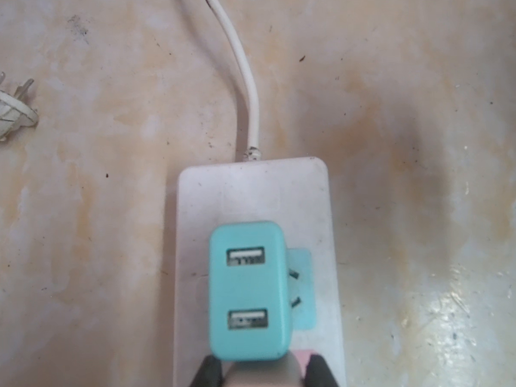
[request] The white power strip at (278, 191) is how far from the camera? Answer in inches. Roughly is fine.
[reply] 6
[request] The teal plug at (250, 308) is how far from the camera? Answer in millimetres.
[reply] 90
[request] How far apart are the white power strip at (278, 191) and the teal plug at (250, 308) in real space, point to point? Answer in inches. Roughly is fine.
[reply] 3
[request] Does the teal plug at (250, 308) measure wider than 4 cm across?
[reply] no
